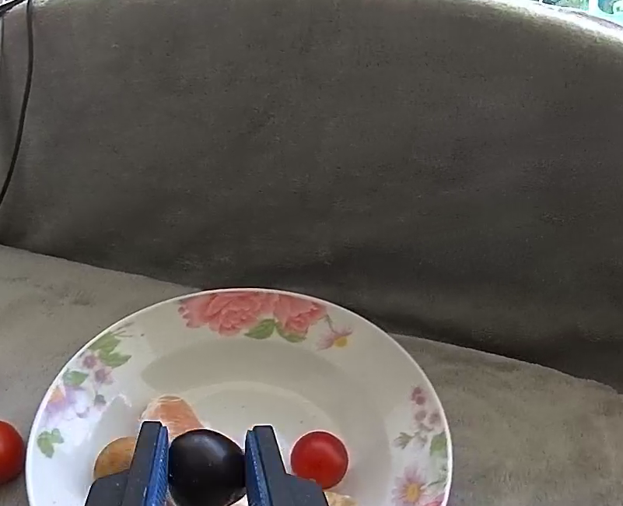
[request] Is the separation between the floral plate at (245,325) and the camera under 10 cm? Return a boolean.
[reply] False
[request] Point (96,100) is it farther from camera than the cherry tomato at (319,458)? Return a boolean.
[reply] True
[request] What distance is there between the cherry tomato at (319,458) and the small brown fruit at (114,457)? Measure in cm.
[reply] 8.3 cm.
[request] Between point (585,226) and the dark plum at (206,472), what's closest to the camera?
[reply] The dark plum at (206,472).
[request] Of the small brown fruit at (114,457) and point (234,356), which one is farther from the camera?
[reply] Point (234,356).
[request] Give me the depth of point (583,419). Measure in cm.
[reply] 23.6 cm.
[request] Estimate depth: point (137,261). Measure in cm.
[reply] 33.9 cm.
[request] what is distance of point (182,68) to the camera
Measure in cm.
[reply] 25.2 cm.
